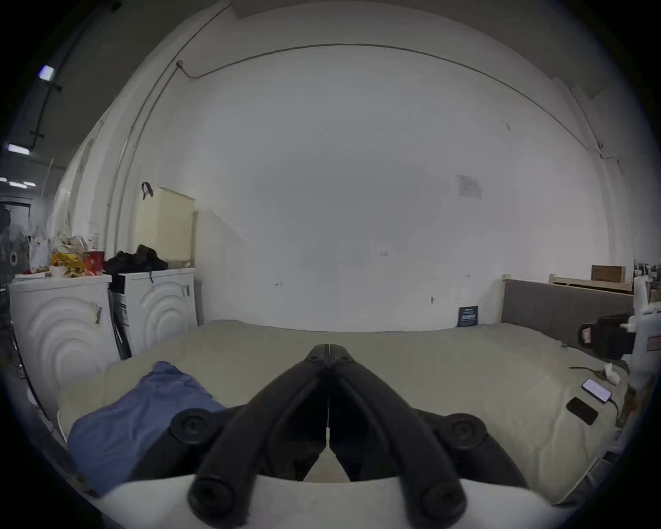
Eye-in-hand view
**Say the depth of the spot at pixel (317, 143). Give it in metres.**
1.164

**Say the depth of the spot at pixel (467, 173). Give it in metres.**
1.092

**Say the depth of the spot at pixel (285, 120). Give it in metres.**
1.179

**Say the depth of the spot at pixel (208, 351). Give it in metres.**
0.691

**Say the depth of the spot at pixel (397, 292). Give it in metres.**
1.150

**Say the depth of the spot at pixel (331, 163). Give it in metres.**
1.160

